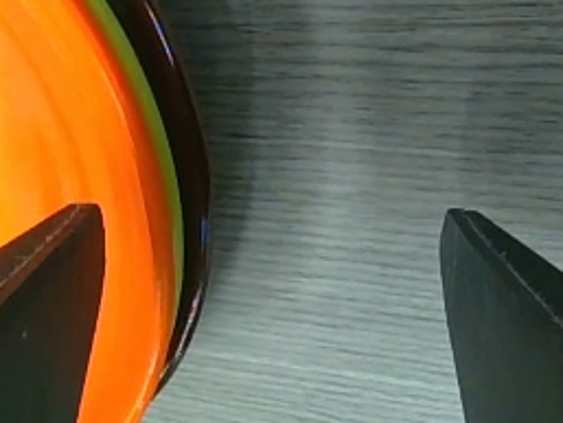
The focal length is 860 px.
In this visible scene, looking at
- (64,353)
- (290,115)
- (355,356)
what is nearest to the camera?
(64,353)

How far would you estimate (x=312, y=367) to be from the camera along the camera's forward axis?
0.619 ft

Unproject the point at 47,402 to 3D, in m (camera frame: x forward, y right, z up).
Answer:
(0.118, -0.031, -0.025)

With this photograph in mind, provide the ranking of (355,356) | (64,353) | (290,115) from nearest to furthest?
(64,353) → (290,115) → (355,356)

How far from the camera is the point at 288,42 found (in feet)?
0.513

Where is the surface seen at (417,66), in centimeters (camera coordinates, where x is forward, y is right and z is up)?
(15.0, 2.4, 2.6)

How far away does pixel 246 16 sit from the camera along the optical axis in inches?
6.17

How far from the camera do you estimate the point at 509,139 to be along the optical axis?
0.493ft

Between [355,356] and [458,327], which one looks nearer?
[458,327]

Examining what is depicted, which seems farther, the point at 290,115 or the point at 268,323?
the point at 268,323

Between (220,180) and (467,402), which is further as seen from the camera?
(220,180)

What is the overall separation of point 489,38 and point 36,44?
0.252ft

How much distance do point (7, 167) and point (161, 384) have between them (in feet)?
0.173

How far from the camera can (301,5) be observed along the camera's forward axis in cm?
15.2

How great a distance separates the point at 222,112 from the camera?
16.8cm

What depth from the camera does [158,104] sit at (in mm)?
143

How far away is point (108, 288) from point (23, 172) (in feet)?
0.102

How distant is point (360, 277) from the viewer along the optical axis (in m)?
0.174

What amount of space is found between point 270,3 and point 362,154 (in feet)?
0.108

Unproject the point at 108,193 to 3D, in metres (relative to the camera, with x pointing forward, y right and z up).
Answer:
(0.148, -0.030, 0.003)

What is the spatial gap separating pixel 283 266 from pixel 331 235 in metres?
0.014

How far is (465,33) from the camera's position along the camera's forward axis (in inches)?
5.68

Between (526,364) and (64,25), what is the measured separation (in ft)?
0.281
